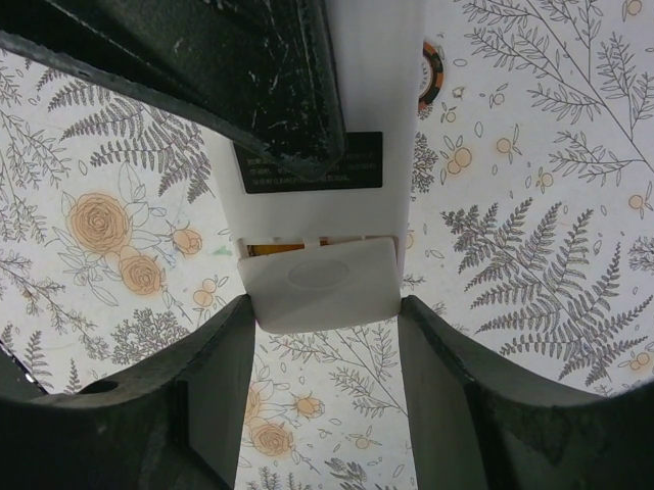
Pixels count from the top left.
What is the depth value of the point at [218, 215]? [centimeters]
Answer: ~27.5 cm.
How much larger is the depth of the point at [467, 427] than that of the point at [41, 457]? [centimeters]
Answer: ~2.9 cm.
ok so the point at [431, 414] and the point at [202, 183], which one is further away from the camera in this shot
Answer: The point at [202, 183].
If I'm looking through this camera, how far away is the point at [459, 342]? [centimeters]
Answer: ~10.0 cm.
